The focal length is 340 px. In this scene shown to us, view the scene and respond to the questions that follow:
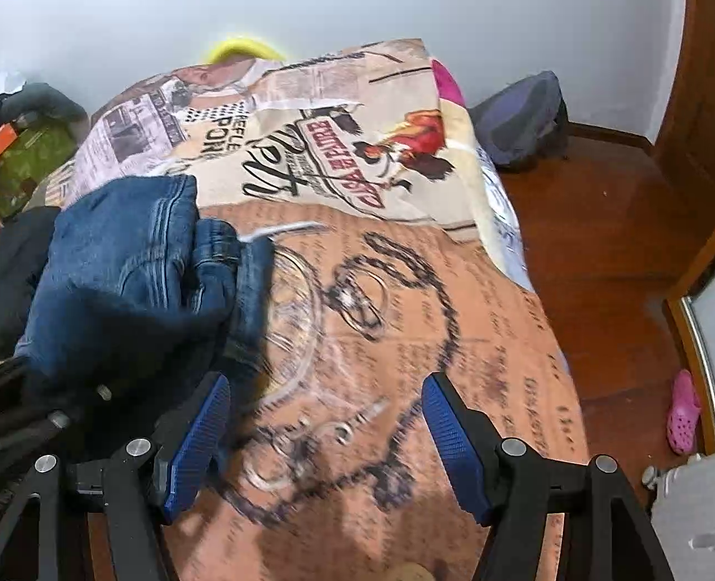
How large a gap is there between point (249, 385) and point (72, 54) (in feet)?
5.84

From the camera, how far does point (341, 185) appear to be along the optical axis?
42.0 centimetres

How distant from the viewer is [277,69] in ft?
1.80

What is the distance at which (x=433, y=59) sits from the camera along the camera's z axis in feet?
1.86

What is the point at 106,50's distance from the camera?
91.3cm

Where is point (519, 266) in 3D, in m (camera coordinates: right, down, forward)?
(0.248, -0.037, 0.483)

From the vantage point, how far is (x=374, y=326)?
0.23 meters

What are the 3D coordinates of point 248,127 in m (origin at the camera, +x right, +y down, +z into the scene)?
(-0.181, -0.281, 0.518)

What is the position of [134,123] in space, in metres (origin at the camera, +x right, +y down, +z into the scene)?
(-0.427, -0.332, 0.507)

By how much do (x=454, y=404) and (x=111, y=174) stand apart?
64.4cm

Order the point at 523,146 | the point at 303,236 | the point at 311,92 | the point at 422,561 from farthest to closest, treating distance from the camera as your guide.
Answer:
the point at 523,146, the point at 311,92, the point at 303,236, the point at 422,561

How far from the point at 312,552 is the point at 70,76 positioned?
192.9cm

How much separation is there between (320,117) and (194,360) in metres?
0.49

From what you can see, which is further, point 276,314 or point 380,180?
point 380,180

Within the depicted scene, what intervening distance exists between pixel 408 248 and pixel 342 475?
18.5 centimetres

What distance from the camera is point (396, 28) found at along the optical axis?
3.422 feet

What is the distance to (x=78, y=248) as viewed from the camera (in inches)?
8.98

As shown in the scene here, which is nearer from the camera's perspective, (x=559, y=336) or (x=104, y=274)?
(x=104, y=274)

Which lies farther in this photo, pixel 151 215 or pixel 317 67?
pixel 317 67

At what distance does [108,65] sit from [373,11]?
117.3cm

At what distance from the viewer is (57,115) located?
99.2cm

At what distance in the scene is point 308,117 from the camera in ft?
1.75

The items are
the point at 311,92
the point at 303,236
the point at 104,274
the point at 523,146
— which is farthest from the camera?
the point at 523,146
